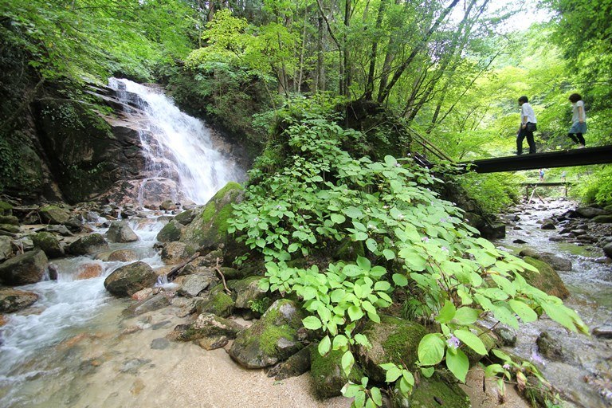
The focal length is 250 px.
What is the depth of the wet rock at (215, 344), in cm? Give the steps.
Opposite edges: (198, 345), (229, 339)
True size ≈ 34.3 cm
Size in the image = sqrt((229 - 198)^2 + (345 - 339)^2) = 32 px
Depth = focal length * true size / size in the image = 250 * 34.3 / 32 = 268.0 cm
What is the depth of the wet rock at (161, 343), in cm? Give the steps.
Opposite edges: (150, 343), (169, 343)
True size ≈ 21.3 cm
Size in the image = 169 - 150 = 19 px
Depth = focal length * true size / size in the image = 250 * 21.3 / 19 = 280.3 cm
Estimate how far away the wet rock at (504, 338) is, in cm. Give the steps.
Opposite edges: (494, 333), (516, 333)
True size ≈ 24.5 cm
Size in the image = 516 - 494 = 22 px
Depth = focal length * true size / size in the image = 250 * 24.5 / 22 = 278.4 cm
